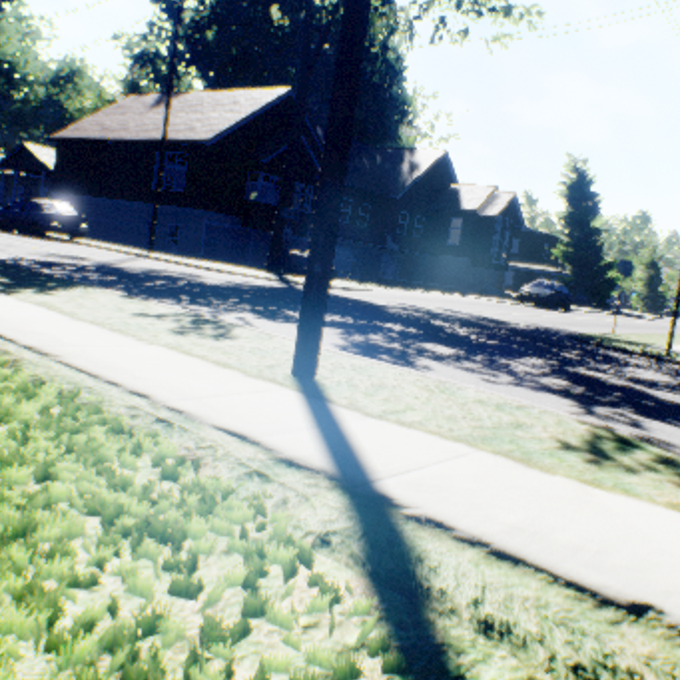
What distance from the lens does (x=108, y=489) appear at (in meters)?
2.84

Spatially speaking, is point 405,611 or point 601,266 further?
point 601,266

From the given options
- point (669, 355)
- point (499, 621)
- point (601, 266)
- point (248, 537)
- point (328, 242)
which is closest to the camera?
point (499, 621)

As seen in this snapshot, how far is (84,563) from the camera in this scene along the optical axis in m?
2.33

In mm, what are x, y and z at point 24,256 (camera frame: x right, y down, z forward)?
(-7710, -2119, 16651)

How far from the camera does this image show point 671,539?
2.91 metres

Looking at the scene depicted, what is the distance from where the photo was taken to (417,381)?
20.0 ft

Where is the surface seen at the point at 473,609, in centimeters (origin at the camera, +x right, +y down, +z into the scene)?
(47, 93, 221)

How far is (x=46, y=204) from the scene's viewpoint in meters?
28.8

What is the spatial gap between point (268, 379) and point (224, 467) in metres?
2.03

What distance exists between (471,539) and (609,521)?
869 millimetres

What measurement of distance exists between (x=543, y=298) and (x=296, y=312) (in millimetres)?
25547

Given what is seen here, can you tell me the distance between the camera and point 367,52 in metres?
55.7

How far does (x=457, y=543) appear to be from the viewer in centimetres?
258

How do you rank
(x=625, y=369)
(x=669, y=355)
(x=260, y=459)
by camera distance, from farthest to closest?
(x=669, y=355) → (x=625, y=369) → (x=260, y=459)

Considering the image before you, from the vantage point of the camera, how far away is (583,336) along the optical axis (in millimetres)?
16093

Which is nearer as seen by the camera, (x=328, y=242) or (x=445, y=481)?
(x=445, y=481)

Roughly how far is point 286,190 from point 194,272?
7.97 m

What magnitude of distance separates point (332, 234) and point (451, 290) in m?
40.5

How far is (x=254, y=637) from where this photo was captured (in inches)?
79.0

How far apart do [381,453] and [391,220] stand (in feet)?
138

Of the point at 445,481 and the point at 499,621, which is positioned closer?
the point at 499,621

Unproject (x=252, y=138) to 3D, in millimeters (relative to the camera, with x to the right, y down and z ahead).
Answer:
(-4696, -11231, 35652)
